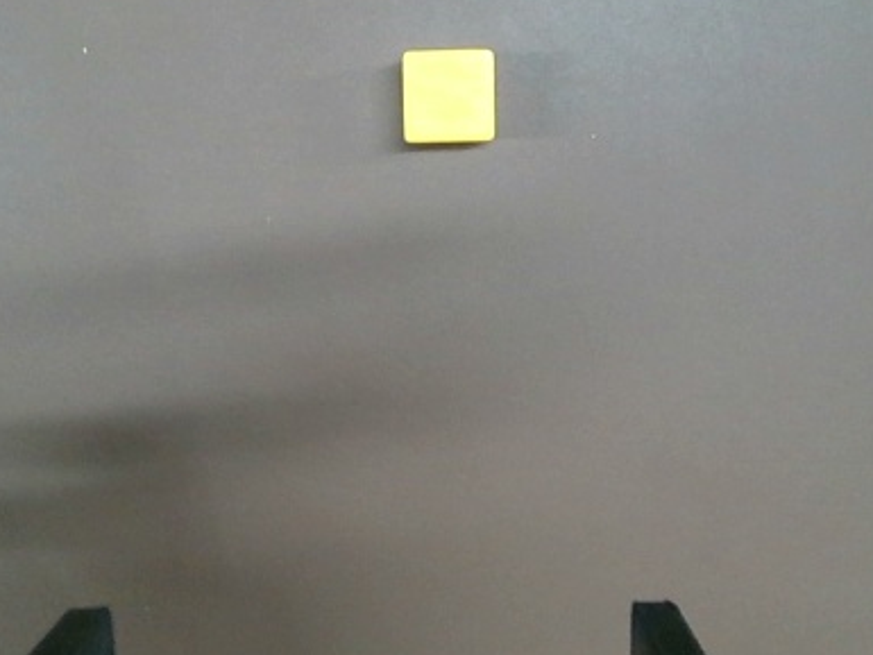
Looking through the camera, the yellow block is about 48.4cm away.
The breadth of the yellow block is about 5.4cm.
